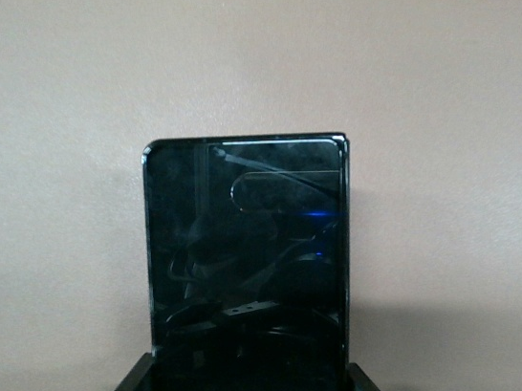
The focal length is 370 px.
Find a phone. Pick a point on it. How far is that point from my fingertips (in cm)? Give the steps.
Where the fingertips would meet: at (253, 368), depth ≈ 16.4 cm
Phone: at (247, 212), depth ≈ 12.3 cm
Forward = object depth − fingertip depth = 12.3 − 16.4 = -4.1 cm
Right of the fingertips ≈ 0.1 cm
Down from the fingertips ≈ -6.8 cm
Total distance = √(forward² + right² + down²) = √((-4.1)² + 0.1² + (-6.8)²) = 7.9 cm
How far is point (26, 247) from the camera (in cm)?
16.6
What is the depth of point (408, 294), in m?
0.176
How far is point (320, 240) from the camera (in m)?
0.121
